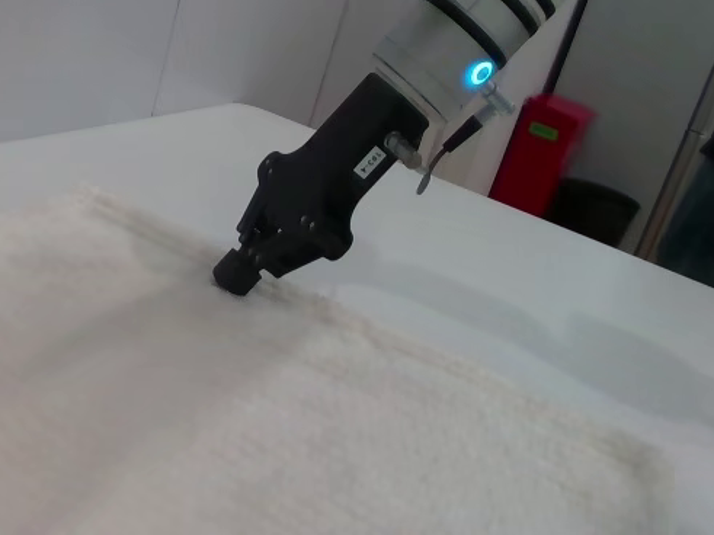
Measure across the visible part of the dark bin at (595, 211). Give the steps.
Actual size ≈ 27.2 cm
Edges: (555, 195), (630, 225)
Size in the image = √((630 - 555)² + (225 - 195)²) = 81 px
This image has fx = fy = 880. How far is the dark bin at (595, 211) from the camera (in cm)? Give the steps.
Distance from the camera = focal length × actual size / size in the image = 880 × 27.2 / 81 = 295.5 cm
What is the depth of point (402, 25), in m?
0.471
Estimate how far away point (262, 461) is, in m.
0.366
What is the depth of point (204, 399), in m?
0.398
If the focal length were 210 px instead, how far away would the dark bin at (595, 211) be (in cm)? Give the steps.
Distance from the camera = focal length × actual size / size in the image = 210 × 27.2 / 81 = 70.5 cm
